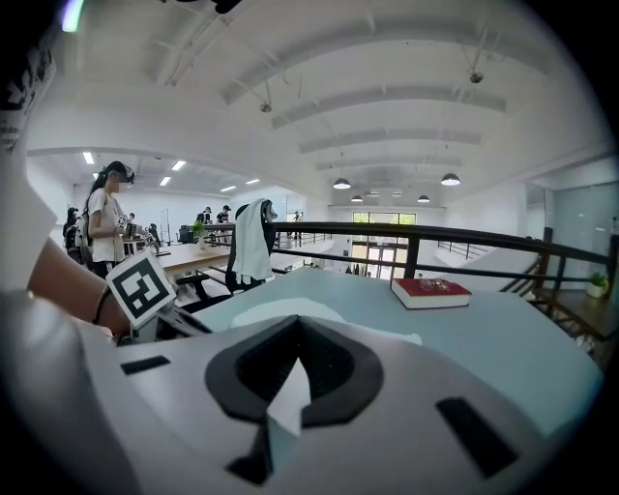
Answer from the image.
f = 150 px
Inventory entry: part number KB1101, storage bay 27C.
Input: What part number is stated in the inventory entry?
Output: KB1101
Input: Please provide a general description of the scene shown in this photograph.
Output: The photograph shows a bright, white-walled interior on an upper level, seen through a wide-angle lens with a gripper in the foreground. A pale table stands beside a dark railing, with a red book resting on it and a light cloth draped over a nearby chair. Several people stand in the background on the left, and pendant lamps hang from the ceiling.
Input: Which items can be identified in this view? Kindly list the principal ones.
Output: Table, book, chair, cloth, railing, lamps, potted plants, people, square marker
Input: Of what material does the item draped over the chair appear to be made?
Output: Fabric
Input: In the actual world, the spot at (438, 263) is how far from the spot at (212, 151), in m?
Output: around 8.39 m
